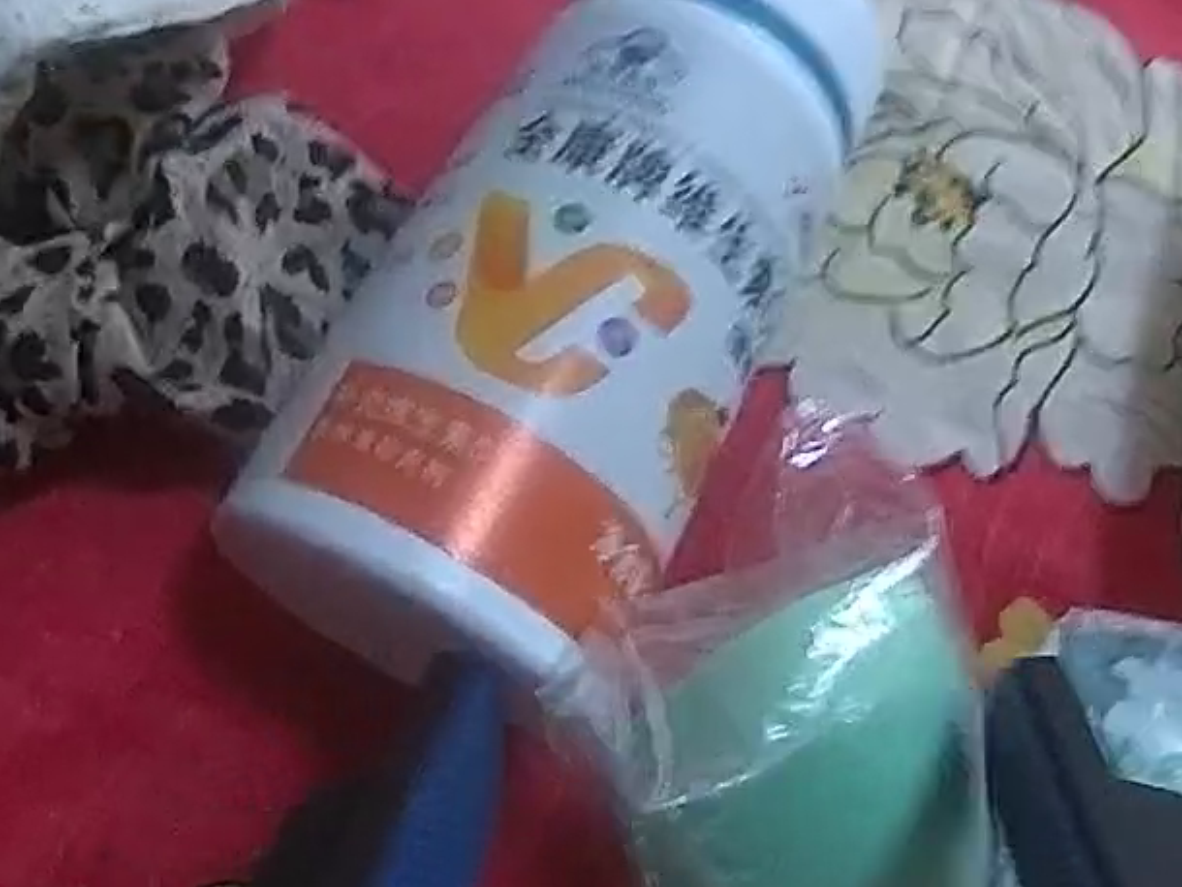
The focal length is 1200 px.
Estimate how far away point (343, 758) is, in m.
0.132
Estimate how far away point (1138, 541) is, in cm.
16.8
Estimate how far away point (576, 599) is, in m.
0.120
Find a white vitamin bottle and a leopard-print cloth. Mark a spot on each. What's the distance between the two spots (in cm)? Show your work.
White vitamin bottle: at (572, 308), depth: about 12.7 cm
Leopard-print cloth: at (49, 308), depth: about 12.6 cm
Offset across the image: about 6.6 cm
Depth offset = 12.7 - 12.6 = 0.1 cm
Distance = sqrt(offset across the image^2 + depth offset^2) = sqrt(6.6^2 + 0.1^2) = 6.6 cm
